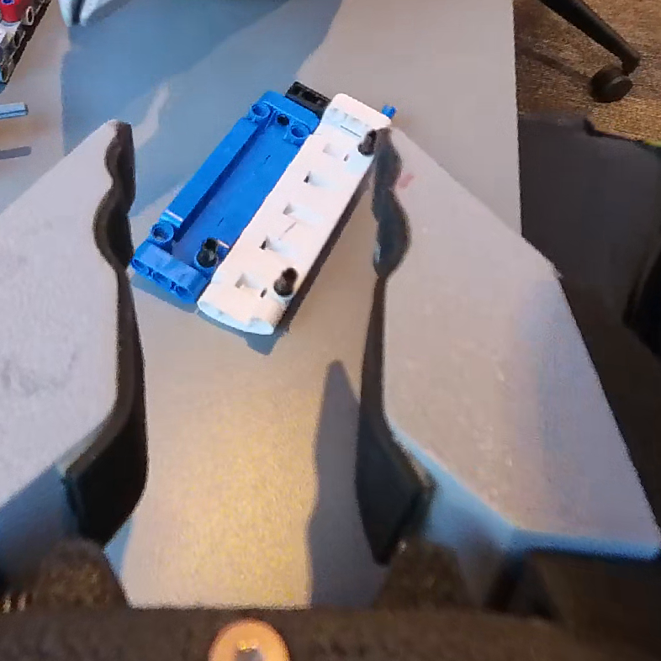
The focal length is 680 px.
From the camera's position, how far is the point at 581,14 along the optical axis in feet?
4.08

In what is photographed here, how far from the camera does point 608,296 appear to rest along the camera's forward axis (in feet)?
1.15

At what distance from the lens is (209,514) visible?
0.18m

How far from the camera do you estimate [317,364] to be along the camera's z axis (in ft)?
0.66

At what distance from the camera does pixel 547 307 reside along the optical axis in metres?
0.09

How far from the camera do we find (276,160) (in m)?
0.23

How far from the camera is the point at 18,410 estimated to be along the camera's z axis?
0.241 feet

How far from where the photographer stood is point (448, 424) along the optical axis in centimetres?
7.7
